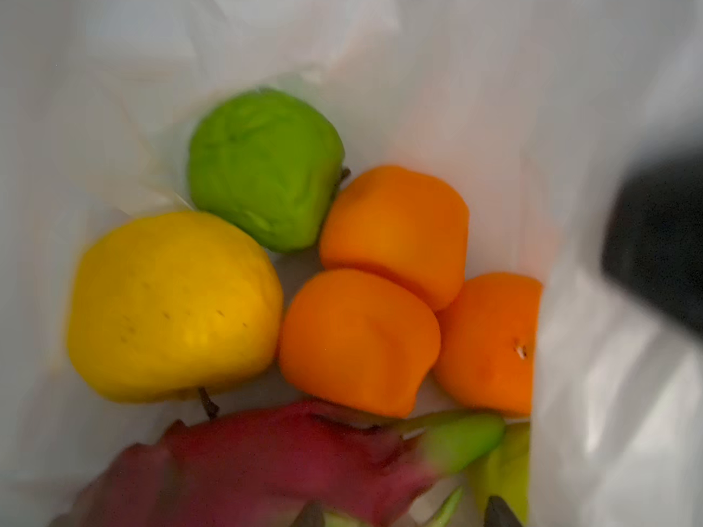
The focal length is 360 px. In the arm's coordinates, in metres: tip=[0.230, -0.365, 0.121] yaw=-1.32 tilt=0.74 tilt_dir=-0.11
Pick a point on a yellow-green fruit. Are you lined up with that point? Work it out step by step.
Yellow-green fruit: at (175, 313)
Where the gripper would land if lowered vertically: (363, 479)
Error right in the picture: about -0.067 m
Error up in the picture: about 0.054 m
Picture right, in the arm's axes = (cos(yaw), sin(yaw)) = (cos(-1.32), sin(-1.32)) = (0.248, -0.969)
Picture up, in the arm's axes = (-sin(yaw), cos(yaw)) = (0.969, 0.248)
Move = error right * picture right + error up * picture up = -0.067 * (0.248, -0.969) + 0.054 * (0.969, 0.248) = (0.036, 0.078) m
New position = tip + move = (0.230, -0.365) + (0.036, 0.078) = (0.266, -0.287) m
Length of the move = sqrt(0.036^2 + 0.078^2) = 0.086 m
Lined up (within 0.02 m)? 0.086 >= 0.02, so no
